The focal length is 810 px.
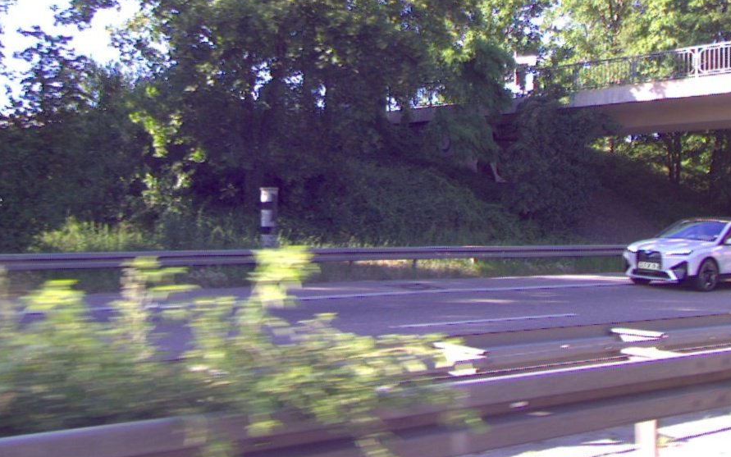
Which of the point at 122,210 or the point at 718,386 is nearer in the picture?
the point at 718,386

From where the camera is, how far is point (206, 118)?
2472 cm

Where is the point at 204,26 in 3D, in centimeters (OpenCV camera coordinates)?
(-430, -517, 2102)

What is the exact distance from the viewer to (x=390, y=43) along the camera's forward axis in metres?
19.6

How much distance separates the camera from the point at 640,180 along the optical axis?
38399 mm

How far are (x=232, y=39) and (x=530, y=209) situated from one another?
14179 millimetres

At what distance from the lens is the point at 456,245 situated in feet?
72.8

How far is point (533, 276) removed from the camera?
66.6 feet

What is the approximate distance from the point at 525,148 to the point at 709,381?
24.7m

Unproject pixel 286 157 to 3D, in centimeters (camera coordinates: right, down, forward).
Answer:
(-232, -199, 2330)

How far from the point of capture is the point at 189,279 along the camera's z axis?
17.2 metres

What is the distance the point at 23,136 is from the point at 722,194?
1176 inches

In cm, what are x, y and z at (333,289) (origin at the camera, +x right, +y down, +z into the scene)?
(-69, 117, 1638)

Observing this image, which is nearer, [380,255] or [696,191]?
[380,255]

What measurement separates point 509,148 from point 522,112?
1.31 meters

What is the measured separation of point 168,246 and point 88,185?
7136 millimetres

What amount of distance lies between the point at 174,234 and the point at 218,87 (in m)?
4.27

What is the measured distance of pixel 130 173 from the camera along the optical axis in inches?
899

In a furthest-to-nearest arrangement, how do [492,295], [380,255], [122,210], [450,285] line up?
[122,210] > [380,255] > [450,285] > [492,295]

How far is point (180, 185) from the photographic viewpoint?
877 inches

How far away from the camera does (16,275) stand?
15.4 m

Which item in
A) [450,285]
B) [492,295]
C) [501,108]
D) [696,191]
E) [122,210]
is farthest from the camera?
[696,191]

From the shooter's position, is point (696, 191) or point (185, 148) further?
point (696, 191)
